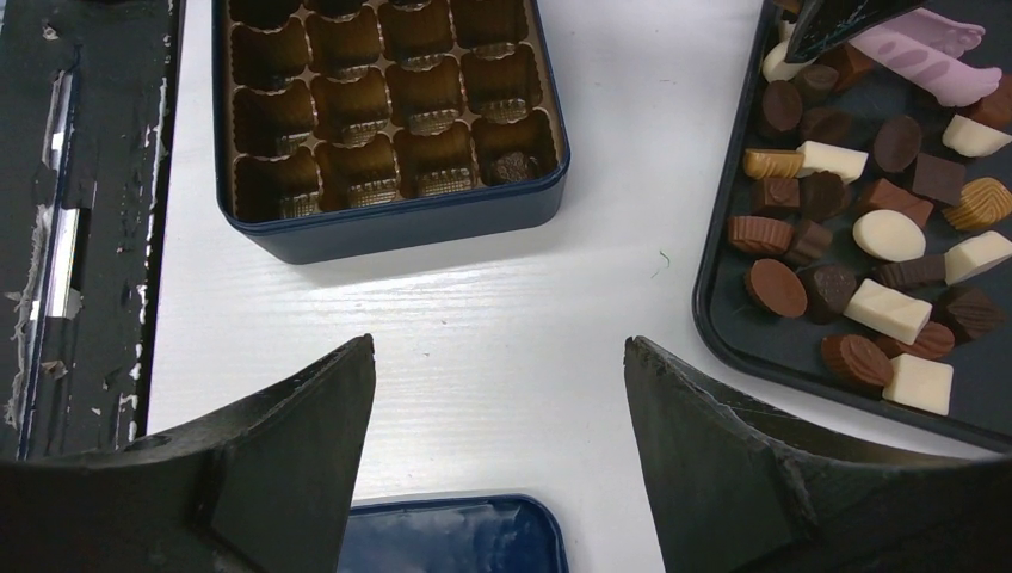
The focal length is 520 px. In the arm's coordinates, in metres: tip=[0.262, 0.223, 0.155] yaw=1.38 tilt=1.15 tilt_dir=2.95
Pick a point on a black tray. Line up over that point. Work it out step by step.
Black tray: at (764, 345)
Spot straight below the gripper: (499, 385)
Gap right in the image ≈ 0.153 m
Gap up in the image ≈ 0.022 m
Image right, in the arm's axes = (cos(yaw), sin(yaw)) = (cos(1.38), sin(1.38)) = (0.190, 0.982)
Image up, in the arm's axes = (-sin(yaw), cos(yaw)) = (-0.982, 0.190)
Move = gap right × image right + gap up × image up = 0.153 × (0.190, 0.982) + 0.022 × (-0.982, 0.190) = (0.007, 0.154) m
Target = tip + move = (0.262, 0.223) + (0.007, 0.154) = (0.269, 0.377) m
Length of the move = √(0.007² + 0.154²) = 0.154 m
Lined up before moving (within 0.02 m)? 0.154 ≥ 0.02, so no
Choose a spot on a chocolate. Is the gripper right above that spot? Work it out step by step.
Chocolate: at (775, 287)
Spot straight below the gripper: (499, 385)
Gap right in the image ≈ 0.154 m
Gap up in the image ≈ 0.052 m
Image right, in the arm's axes = (cos(yaw), sin(yaw)) = (cos(1.38), sin(1.38)) = (0.190, 0.982)
Image up, in the arm's axes = (-sin(yaw), cos(yaw)) = (-0.982, 0.190)
Move = gap right × image right + gap up × image up = 0.154 × (0.190, 0.982) + 0.052 × (-0.982, 0.190) = (-0.022, 0.161) m
Target = tip + move = (0.262, 0.223) + (-0.022, 0.161) = (0.240, 0.384) m
Length of the move = √((-0.022)² + 0.161²) = 0.162 m
Lined up (within 0.02 m)? 0.162 ≥ 0.02, so no
